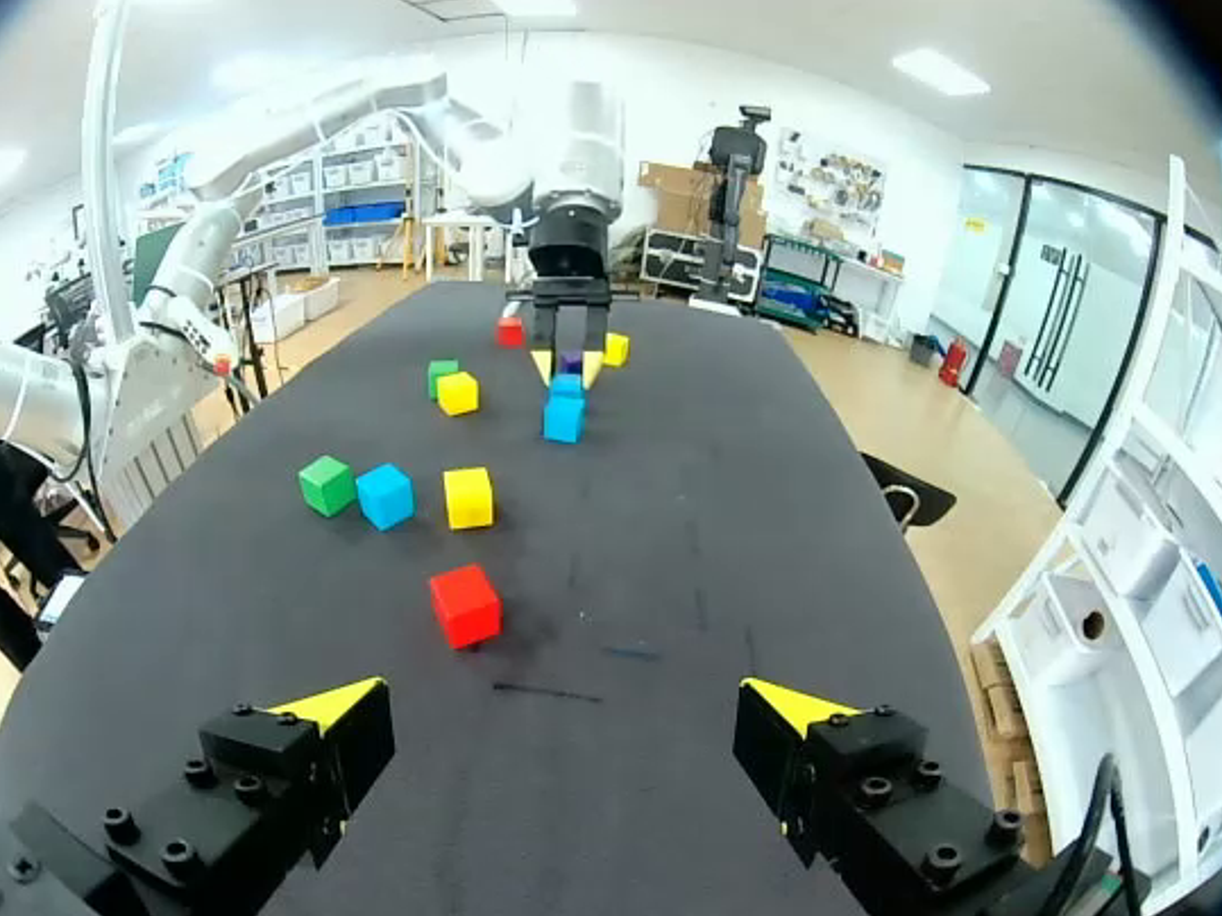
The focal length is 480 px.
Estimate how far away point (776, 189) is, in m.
3.402
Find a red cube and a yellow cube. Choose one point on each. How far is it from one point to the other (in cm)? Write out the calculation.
Red cube: at (463, 597), depth ≈ 24.7 cm
Yellow cube: at (468, 488), depth ≈ 31.7 cm
Gap in the image plane ≈ 6.4 cm
Depth gap = 31.7 - 24.7 = 7.0 cm
Straight-line distance = sqrt(gap in the image plane^2 + depth gap^2) = sqrt(6.4^2 + 7.0^2) = 9.5 cm
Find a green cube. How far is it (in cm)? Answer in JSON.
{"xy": [327, 484], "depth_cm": 30.9}
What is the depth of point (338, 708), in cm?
8.2
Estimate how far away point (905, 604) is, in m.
0.309
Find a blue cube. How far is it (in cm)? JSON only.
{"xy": [388, 499], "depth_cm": 30.9}
